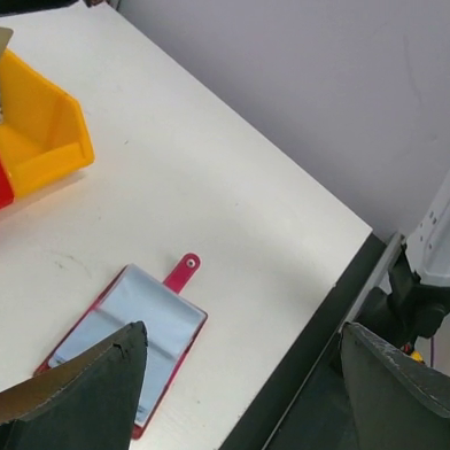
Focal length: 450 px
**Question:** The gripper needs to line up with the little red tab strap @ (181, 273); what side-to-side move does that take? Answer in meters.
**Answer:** Probably 0.071 m left.

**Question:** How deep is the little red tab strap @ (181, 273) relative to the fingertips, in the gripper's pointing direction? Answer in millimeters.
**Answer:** 242 mm along the approach axis.

